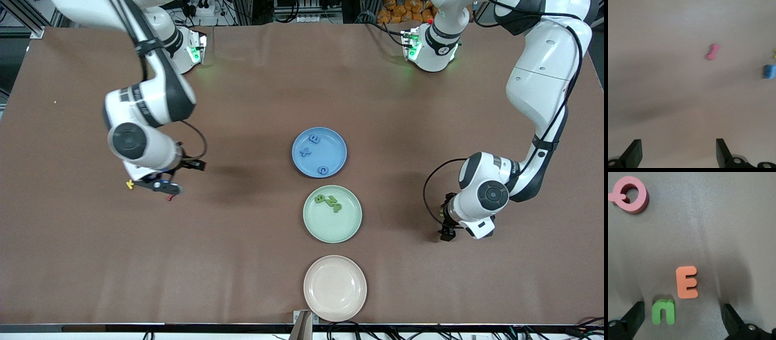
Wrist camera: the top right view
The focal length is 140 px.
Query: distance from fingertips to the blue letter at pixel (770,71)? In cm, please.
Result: 28.1 cm
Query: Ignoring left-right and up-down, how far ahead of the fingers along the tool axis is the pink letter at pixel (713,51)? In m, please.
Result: 0.155 m
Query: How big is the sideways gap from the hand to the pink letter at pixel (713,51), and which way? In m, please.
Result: right: 0.064 m
